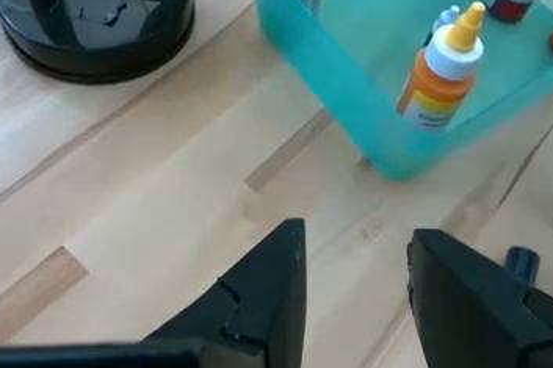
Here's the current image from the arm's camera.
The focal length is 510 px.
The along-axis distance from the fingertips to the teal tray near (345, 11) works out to 31.2 cm.
